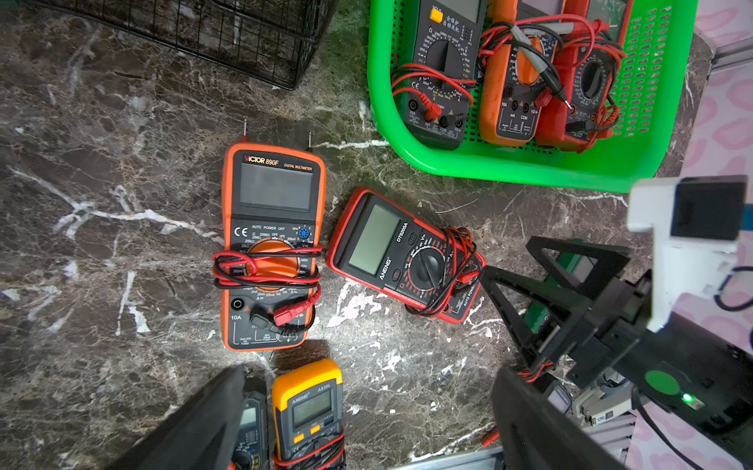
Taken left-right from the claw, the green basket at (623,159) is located 12 inches right.
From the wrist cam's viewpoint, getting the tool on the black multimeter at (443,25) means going up.
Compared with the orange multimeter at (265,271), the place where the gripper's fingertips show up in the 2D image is lower.
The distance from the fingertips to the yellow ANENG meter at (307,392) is 8 inches.
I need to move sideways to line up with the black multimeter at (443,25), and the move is 3 inches right.
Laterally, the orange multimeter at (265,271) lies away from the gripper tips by 3 inches left.
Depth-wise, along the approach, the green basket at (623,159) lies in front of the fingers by 10 inches.
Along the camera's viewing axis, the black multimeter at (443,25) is 10 inches out.
